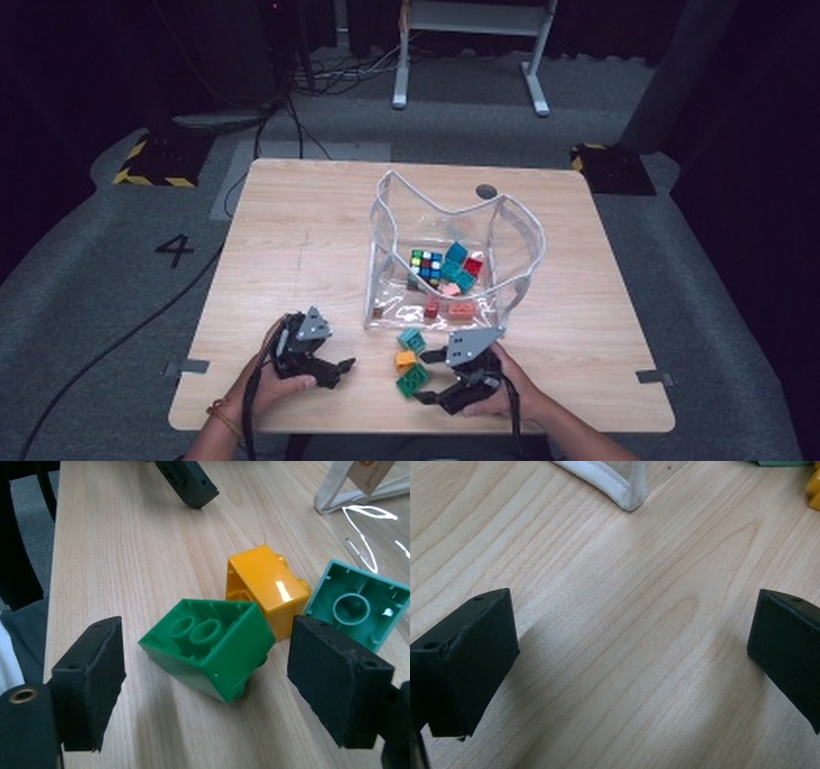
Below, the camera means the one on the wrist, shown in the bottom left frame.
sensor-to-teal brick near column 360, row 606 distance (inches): 4.7
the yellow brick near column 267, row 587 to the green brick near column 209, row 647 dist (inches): 1.3
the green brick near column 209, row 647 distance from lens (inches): 4.0
